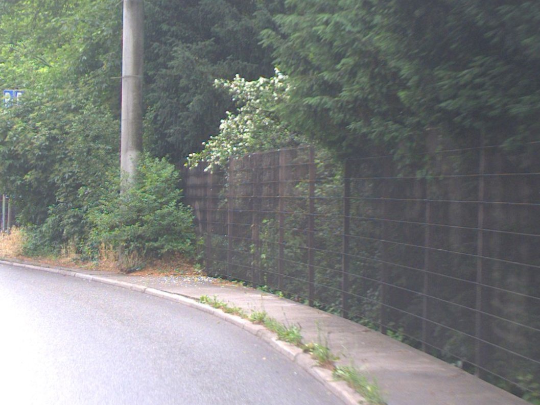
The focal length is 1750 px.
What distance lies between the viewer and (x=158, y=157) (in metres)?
30.4

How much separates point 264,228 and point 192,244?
15.1 feet

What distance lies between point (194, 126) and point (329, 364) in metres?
16.7

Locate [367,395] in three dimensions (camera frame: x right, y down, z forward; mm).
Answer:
(681, 1341, 12273)

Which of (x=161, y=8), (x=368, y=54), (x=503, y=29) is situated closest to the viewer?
(x=503, y=29)

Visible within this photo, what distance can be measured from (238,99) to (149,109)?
1.63m

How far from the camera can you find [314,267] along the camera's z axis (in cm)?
2147

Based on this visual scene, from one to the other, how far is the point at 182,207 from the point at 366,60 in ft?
47.8

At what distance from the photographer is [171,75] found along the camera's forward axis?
1244 inches

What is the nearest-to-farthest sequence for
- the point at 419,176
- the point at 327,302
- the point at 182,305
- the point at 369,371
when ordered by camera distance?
the point at 369,371
the point at 419,176
the point at 327,302
the point at 182,305

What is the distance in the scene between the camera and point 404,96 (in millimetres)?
15261

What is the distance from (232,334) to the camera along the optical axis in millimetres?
18575

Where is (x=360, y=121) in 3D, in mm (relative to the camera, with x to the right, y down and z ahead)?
(802, -711, 15626)

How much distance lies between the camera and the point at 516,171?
1281cm

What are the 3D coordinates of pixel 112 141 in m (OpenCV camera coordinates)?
(-3.08, -1.18, 34.15)

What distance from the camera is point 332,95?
696 inches

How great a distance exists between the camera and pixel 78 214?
34.1 metres

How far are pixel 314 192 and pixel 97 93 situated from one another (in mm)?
14071

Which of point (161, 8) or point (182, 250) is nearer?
point (182, 250)

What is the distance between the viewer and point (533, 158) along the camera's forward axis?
12246 millimetres

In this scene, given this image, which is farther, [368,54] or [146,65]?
[146,65]

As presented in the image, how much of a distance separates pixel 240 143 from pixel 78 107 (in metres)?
8.27
